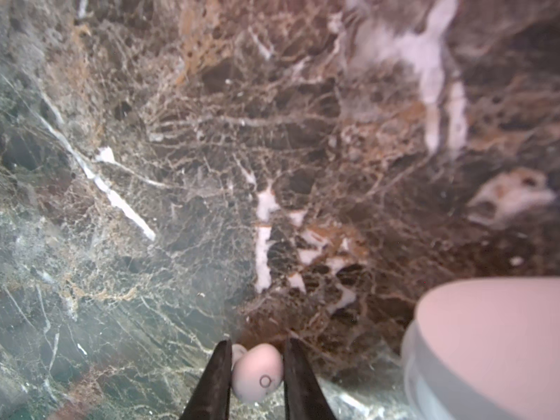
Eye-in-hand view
Estimate the distance between the camera and the surface at (x=69, y=267). 12.6 cm
What is the distance between the camera and the surface at (x=281, y=95)? 7.7 cm
I need to know: is the surface at (x=346, y=253) over 4 cm from the camera? yes
